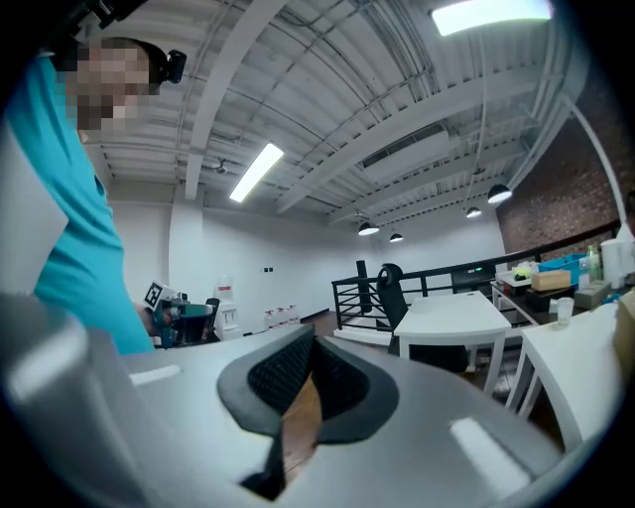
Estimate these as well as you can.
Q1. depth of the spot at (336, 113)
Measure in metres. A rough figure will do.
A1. 1.6m.

